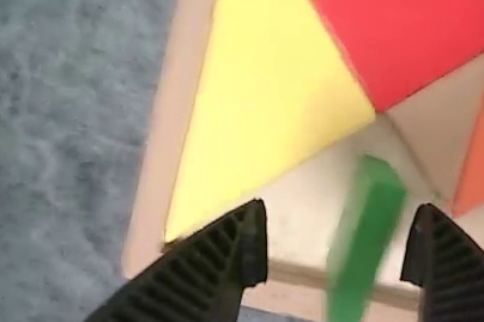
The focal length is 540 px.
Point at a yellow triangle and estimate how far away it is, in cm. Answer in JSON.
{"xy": [280, 97], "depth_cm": 15.0}
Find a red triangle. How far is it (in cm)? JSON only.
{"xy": [413, 0], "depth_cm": 14.5}
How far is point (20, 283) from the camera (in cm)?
16.5
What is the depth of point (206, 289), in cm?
9.8
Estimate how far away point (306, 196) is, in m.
0.159
